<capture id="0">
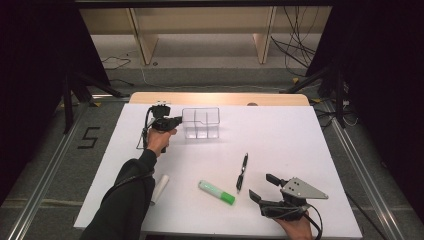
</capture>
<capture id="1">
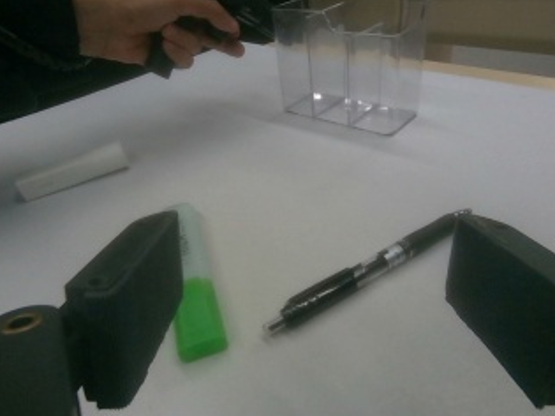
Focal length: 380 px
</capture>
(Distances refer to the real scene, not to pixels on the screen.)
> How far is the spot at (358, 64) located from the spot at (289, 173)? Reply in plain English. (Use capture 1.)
About 108 mm, straight-line.
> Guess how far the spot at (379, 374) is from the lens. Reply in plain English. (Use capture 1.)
Maybe 171 mm.
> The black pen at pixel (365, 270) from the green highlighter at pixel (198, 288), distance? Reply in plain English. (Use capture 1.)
Somewhere around 91 mm.
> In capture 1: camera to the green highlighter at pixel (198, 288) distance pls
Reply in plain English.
Close to 205 mm.
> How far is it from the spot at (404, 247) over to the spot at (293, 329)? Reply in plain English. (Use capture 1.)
Around 78 mm.
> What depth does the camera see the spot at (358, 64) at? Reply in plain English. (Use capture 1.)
Close to 318 mm.
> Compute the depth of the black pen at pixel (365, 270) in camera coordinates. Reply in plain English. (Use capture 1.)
That's 209 mm.
